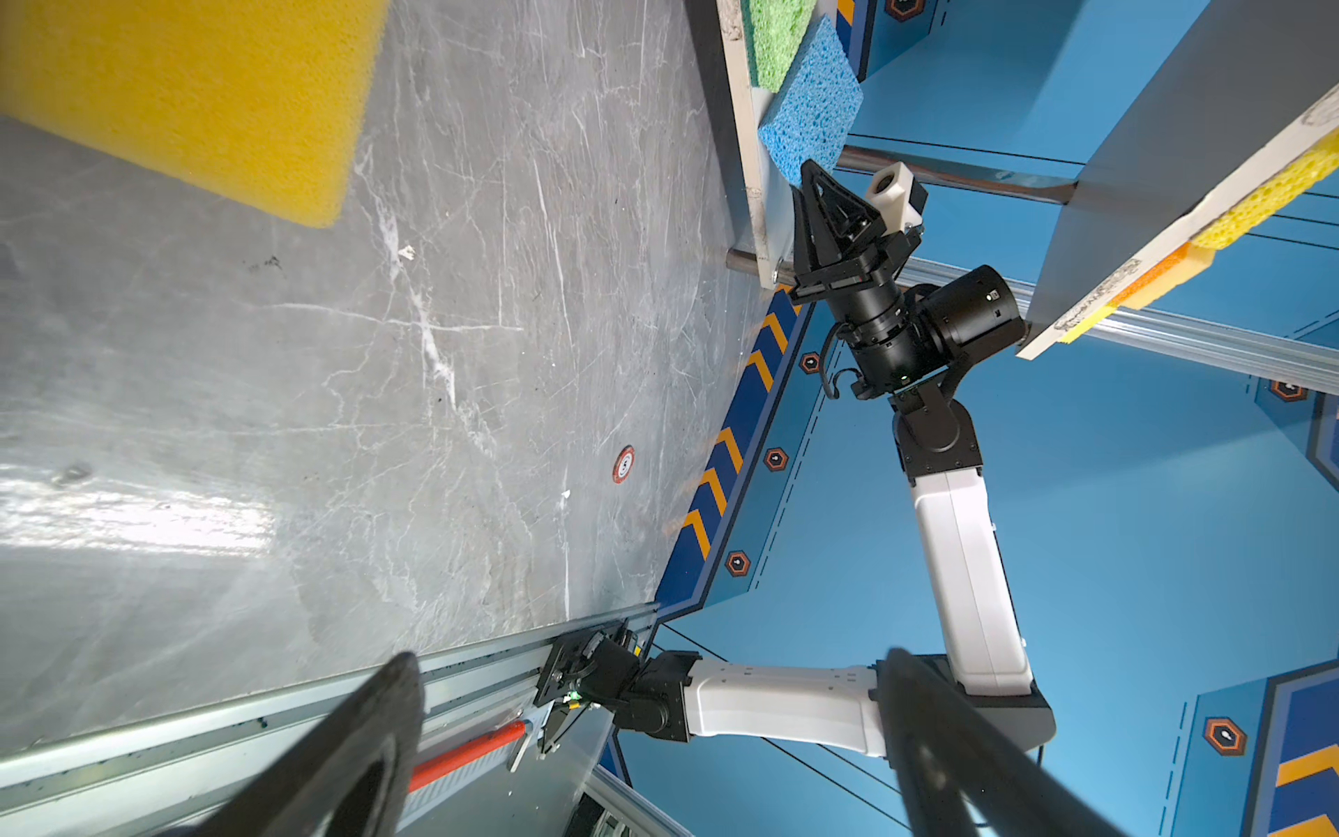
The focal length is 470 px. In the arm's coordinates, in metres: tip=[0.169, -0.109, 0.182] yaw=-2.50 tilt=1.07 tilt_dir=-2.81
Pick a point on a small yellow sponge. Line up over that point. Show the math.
Small yellow sponge: pixel (220, 91)
Where the gripper would land: (191, 385)
Error right in the picture ≈ 0.039 m
Error up in the picture ≈ 0.076 m
Picture right, in the arm's axes = (cos(yaw), sin(yaw)) = (cos(-2.50), sin(-2.50)) = (-0.801, -0.598)
Picture up, in the arm's axes = (-sin(yaw), cos(yaw)) = (0.598, -0.801)
Move = error right × picture right + error up × picture up = 0.039 × (-0.801, -0.598) + 0.076 × (0.598, -0.801) = (0.014, -0.084) m
New position = tip + move = (0.169, -0.109) + (0.014, -0.084) = (0.183, -0.193) m
Distance to move = √(0.014² + (-0.084)²) = 0.085 m
Lined up before moving (within 0.02 m)? 0.085 ≥ 0.02, so no
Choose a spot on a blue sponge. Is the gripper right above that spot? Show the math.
Blue sponge: pixel (816, 106)
Where the gripper would land: (191, 385)
Error right in the picture ≈ 0.414 m
Error up in the picture ≈ 0.019 m
Picture right, in the arm's axes = (cos(yaw), sin(yaw)) = (cos(-2.50), sin(-2.50)) = (-0.801, -0.598)
Picture up, in the arm's axes = (-sin(yaw), cos(yaw)) = (0.598, -0.801)
Move = error right × picture right + error up × picture up = 0.414 × (-0.801, -0.598) + 0.019 × (0.598, -0.801) = (-0.320, -0.263) m
New position = tip + move = (0.169, -0.109) + (-0.320, -0.263) = (-0.151, -0.372) m
Distance to move = √((-0.320)² + (-0.263)²) = 0.414 m
Lined up (within 0.02 m)? 0.414 ≥ 0.02, so no
